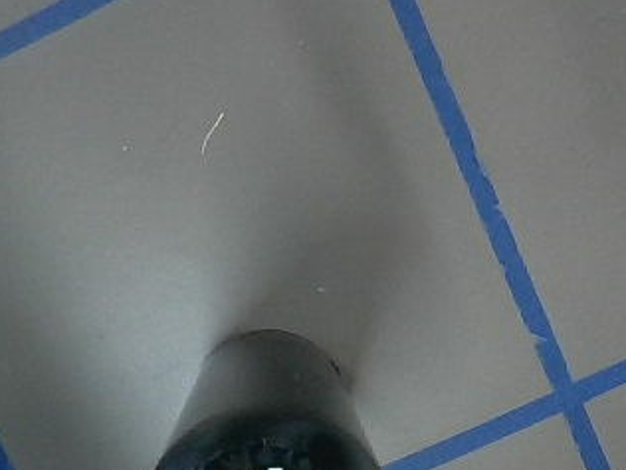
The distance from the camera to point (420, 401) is 39.8 cm.
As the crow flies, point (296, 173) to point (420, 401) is 11.3 cm.
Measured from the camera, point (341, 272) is 39.2 cm away.
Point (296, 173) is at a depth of 38.8 cm.
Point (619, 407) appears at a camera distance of 40.1 cm.
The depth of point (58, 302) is 39.0 cm.
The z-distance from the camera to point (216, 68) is 38.4 cm.
